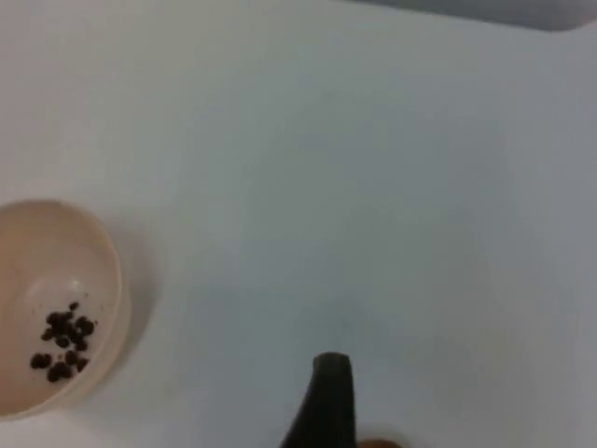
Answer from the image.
the bowl @ [47, 271] depth (from camera): 43.6 centimetres
depth to point [129, 334]: 41.9 centimetres
point [594, 74] camera depth: 47.5 centimetres
camera depth of point [327, 312]: 41.0 centimetres
Euclidean distance the bowl @ [47, 271] to point [327, 312]: 21.6 centimetres
range point [90, 427] to point [104, 344]: 8.3 centimetres
